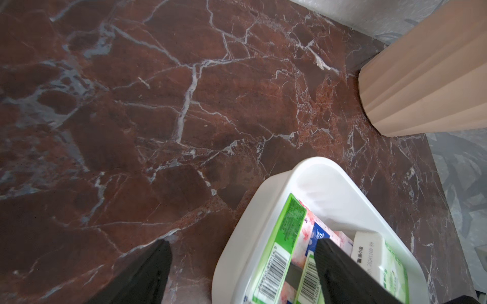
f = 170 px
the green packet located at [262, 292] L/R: right
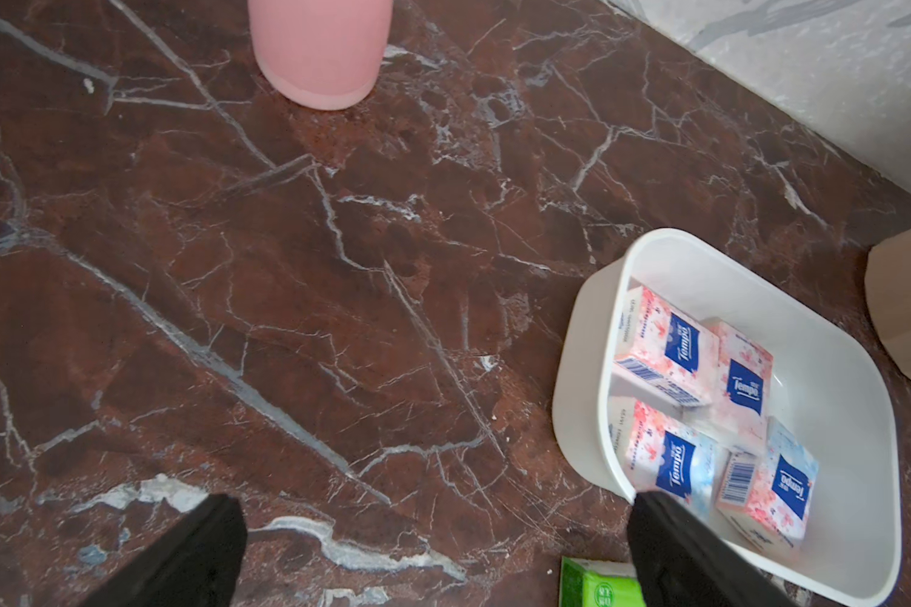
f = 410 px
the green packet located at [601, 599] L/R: right
